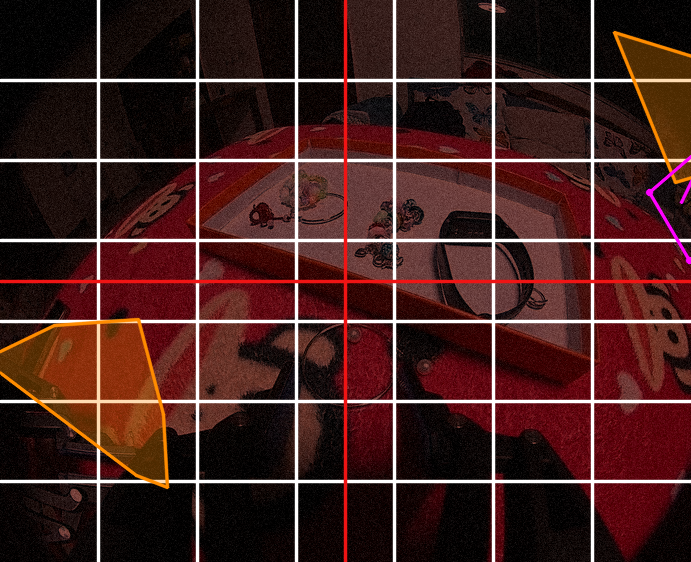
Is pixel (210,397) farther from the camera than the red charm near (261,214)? no
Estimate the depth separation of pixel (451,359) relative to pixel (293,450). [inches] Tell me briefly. It's 1.0 inches deeper.
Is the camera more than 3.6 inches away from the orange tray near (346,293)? yes
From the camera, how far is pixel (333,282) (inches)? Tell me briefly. It's about 5.7 inches away.
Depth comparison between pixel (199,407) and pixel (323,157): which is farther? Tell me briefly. Pixel (323,157) sits farther back.
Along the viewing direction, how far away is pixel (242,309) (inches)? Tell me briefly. I'd say 6.4 inches.
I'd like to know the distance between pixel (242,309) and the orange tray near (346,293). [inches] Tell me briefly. Roughly 2.8 inches in a straight line.
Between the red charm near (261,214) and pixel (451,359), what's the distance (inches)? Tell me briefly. Estimated: 7.3 inches.
